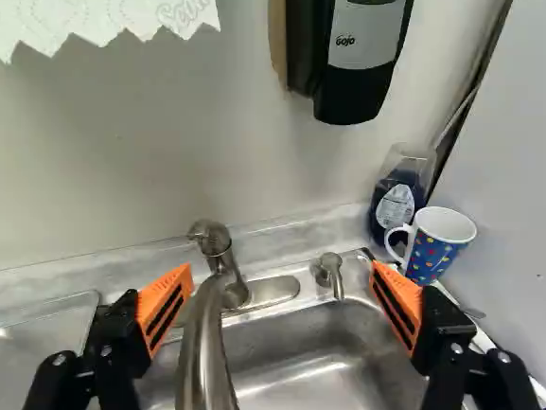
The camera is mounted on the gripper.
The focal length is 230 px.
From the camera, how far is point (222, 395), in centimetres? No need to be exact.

Depth: 17 centimetres.

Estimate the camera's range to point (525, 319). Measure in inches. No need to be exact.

Estimated at 12 inches.

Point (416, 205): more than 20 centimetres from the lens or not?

yes

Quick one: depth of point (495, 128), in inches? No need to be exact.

Looks like 12 inches.

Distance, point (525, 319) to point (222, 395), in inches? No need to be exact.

Approximately 17 inches.

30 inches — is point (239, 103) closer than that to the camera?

yes

